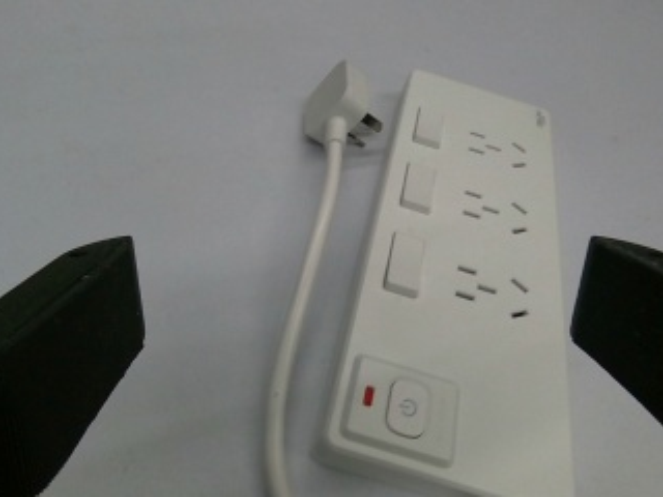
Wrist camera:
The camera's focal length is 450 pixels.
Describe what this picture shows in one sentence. A white power strip with its cord and plug lies on a pale surface, with two dark gripper fingers at the left and right edges.
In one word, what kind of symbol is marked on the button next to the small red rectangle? Power
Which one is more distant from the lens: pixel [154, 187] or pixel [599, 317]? pixel [154, 187]
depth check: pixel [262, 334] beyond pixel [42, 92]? no
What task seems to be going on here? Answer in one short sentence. An open gripper seems to be approaching a power strip, perhaps to grasp it or press a switch.
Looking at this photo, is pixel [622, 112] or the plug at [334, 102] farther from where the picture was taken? pixel [622, 112]
